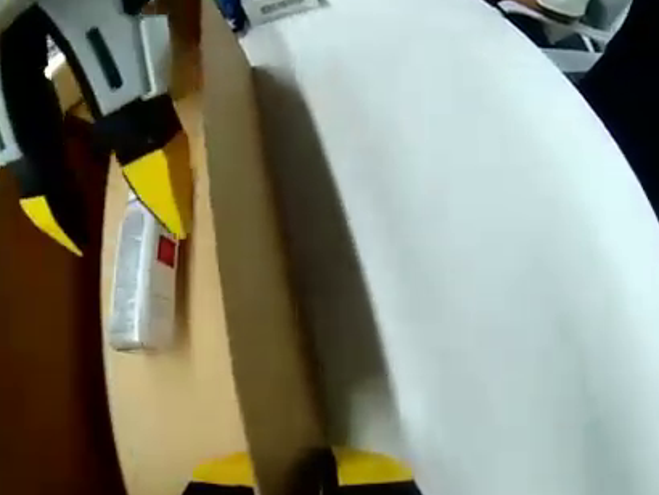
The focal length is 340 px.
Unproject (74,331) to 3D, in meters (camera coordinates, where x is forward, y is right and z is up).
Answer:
(0.167, -0.162, -0.048)

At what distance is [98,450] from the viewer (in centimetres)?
14.3

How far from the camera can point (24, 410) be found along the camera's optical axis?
11.0 centimetres

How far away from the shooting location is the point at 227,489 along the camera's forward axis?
0.223ft

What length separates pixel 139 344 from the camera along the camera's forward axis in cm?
13.5

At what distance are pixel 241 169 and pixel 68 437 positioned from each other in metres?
0.179

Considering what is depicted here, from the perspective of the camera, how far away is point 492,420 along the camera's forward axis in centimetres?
12.4

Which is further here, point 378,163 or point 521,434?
point 378,163

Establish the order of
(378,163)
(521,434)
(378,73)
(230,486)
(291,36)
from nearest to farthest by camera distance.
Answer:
(230,486), (521,434), (378,163), (378,73), (291,36)

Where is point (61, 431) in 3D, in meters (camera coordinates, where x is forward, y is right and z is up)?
(0.127, -0.152, -0.099)

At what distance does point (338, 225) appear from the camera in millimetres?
170

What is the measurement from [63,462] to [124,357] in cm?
7.7

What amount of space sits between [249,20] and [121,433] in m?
0.347

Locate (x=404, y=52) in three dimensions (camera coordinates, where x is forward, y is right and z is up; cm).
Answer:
(21.2, 5.6, 14.2)

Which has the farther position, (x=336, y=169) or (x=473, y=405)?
(x=336, y=169)

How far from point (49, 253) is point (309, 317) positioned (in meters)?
0.175

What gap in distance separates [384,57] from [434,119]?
0.226 ft

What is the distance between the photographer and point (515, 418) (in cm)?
12.2

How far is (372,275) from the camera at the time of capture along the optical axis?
15.8cm

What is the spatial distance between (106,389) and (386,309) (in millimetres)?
170

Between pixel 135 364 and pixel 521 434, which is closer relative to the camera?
pixel 521 434

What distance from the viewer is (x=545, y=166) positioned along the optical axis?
6.41 inches

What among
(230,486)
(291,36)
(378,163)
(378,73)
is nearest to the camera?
(230,486)
